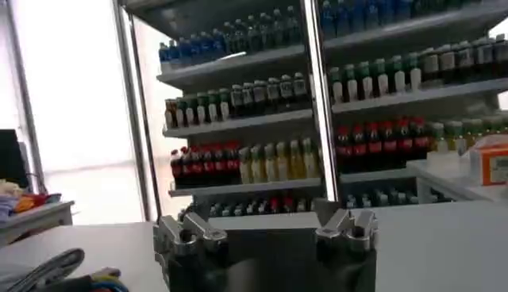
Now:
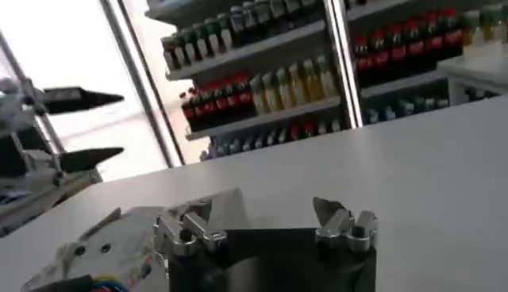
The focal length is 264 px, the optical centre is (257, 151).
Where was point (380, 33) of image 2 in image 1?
[360, 128]
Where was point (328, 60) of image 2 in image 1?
[312, 144]
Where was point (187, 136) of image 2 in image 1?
[170, 192]
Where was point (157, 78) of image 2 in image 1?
[154, 133]
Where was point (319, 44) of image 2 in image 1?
[306, 128]
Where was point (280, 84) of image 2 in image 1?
[267, 158]
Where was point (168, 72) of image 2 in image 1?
[166, 129]
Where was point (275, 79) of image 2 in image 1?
[263, 152]
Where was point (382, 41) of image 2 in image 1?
[362, 135]
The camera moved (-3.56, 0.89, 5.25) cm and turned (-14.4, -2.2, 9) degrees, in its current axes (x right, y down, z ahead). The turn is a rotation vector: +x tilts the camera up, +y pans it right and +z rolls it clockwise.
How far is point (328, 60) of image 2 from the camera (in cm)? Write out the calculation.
Match in image 1: (312, 144)
Lens distortion: small
With the camera's turn undone = (312, 144) rotated by (14.4, 2.2, -9) degrees = (318, 66)
Parallax in x = 318 − 328 = -10 px
Pixels from centre = 318 − 257 = 61 px
Depth = (focal length × move right − pixels from centre × move ahead) ÷ parallax = (264 × (-3.56) − 61 × 5.25) ÷ (-10) = (-939.84 − 320.25) ÷ (-10) = -1260.09 ÷ (-10) = 126.0 cm
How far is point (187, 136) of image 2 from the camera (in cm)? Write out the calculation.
Match in image 1: (170, 192)
Lens distortion: small
With the camera's turn undone = (170, 192) rotated by (14.4, 2.2, -9) degrees = (184, 137)
Parallax in x = 184 − 187 = -3 px, too small to triangulate
Estimated depth ≈ 156.6 cm
